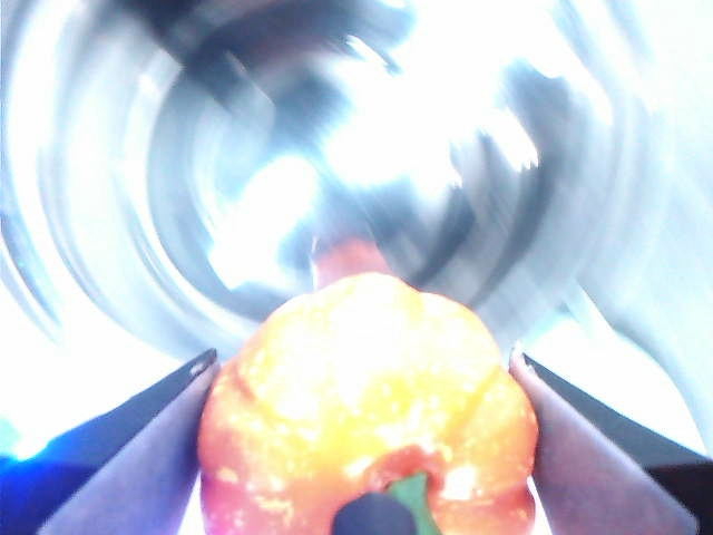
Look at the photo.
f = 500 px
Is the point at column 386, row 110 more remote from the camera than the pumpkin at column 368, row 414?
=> Yep
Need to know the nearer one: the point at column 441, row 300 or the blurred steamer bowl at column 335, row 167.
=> The point at column 441, row 300
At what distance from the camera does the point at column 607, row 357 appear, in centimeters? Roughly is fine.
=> 31 centimeters
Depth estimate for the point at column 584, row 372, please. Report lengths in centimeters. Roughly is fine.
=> 31 centimeters
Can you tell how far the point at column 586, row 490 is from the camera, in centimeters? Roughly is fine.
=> 9 centimeters
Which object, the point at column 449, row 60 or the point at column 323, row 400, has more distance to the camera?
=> The point at column 449, row 60
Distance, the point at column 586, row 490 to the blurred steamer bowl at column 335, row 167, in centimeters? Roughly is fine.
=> 24 centimeters
